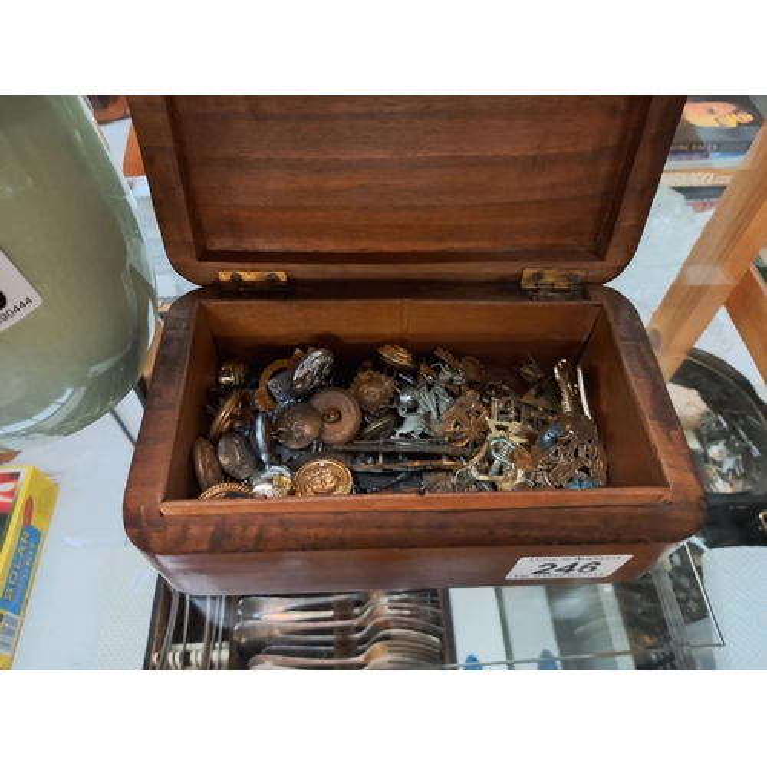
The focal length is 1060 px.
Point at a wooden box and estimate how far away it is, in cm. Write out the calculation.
Location: (414, 286)
Opposite edges: (161, 341), (626, 299)
Size in pixels = √((626 − 161)² + (341 − 299)²) = 467 px
Physical size ≈ 20.1 cm
Depth = focal length × physical size ÷ size in pixels = 1060 × 20.1 ÷ 467 = 45.6 cm
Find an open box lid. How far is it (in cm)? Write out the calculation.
Location: (402, 184)
Opposite edges: (149, 180), (655, 180)
Size in pixels = 655 − 149 = 506 px
Physical size ≈ 21.9 cm
Depth = focal length × physical size ÷ size in pixels = 1060 × 21.9 ÷ 506 = 45.9 cm
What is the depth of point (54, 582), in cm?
52.9
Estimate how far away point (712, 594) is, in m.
0.53
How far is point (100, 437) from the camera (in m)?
0.57
